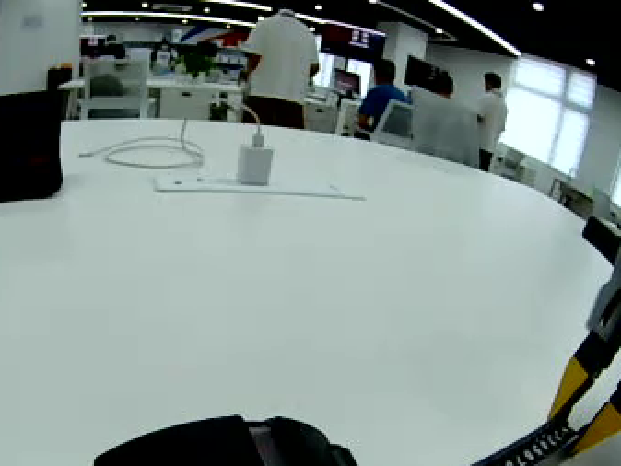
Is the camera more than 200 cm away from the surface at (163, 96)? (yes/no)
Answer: yes
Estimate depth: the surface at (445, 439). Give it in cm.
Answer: approximately 18.9 cm
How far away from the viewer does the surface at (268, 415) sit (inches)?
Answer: approximately 7.1 in
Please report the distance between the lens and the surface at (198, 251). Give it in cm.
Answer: approximately 32.0 cm
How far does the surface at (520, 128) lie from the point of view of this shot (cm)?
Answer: approximately 550.8 cm
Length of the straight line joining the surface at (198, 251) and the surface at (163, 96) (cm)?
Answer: approximately 298.5 cm
